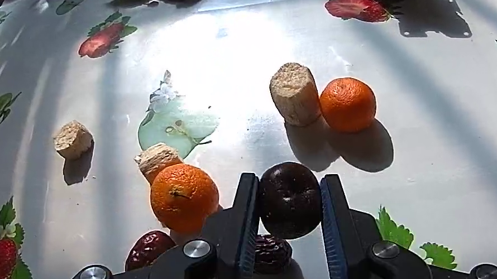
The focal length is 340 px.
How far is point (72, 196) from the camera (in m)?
0.194
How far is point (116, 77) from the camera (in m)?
0.275
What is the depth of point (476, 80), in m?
0.207
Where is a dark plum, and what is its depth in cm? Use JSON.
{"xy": [289, 200], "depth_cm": 11.2}
